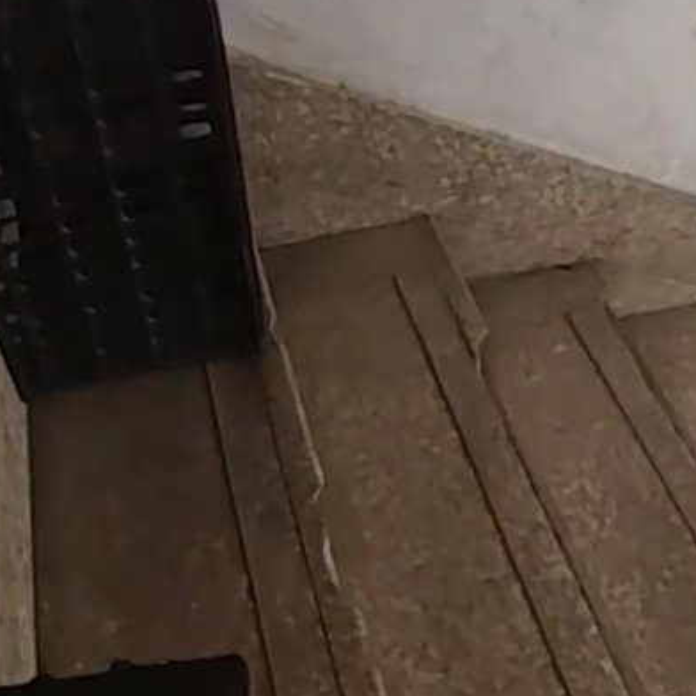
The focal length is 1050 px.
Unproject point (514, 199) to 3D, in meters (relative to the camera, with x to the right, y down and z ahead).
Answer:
(0.273, -0.244, 1.729)

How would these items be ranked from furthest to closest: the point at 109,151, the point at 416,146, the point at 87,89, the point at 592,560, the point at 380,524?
1. the point at 416,146
2. the point at 592,560
3. the point at 380,524
4. the point at 109,151
5. the point at 87,89

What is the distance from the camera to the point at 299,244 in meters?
1.681

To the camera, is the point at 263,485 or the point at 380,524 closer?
the point at 263,485

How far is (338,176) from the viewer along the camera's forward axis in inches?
62.73

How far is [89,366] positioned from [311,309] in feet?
1.553

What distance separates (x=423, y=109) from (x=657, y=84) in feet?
1.267

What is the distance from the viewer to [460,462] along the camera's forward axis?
4.359ft

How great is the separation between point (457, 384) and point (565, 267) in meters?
0.538

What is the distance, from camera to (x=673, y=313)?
2038 mm

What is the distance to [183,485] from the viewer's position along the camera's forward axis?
1.112m

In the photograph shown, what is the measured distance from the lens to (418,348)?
4.923 ft

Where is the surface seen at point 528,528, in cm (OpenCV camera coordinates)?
(21.1, 21.1, 124.6)

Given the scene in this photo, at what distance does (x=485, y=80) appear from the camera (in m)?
1.555

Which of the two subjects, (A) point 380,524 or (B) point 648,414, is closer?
(A) point 380,524

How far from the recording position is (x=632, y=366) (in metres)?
1.726

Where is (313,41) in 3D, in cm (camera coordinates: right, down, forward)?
(-4.9, -43.7, 149.1)

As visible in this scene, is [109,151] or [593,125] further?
[593,125]

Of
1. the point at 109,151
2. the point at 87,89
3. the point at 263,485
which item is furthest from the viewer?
the point at 263,485

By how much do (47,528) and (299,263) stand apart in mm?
701

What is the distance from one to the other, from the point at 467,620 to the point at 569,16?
2.758ft

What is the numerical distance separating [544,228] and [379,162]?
359mm

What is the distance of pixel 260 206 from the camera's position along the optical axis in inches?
63.50
